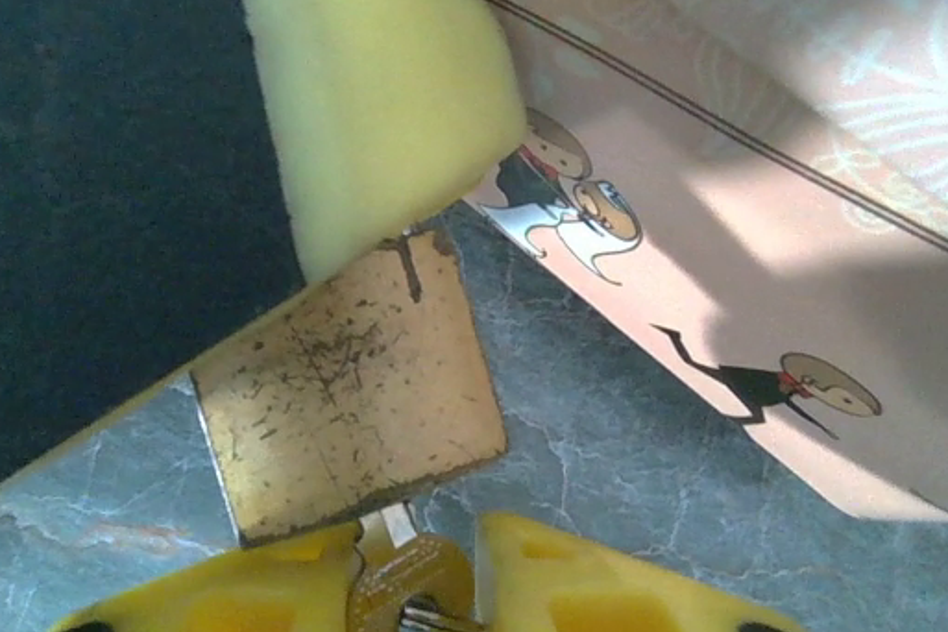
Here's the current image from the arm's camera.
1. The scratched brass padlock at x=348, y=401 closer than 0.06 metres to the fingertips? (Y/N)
Y
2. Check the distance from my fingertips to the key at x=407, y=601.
Approx. 17 millimetres
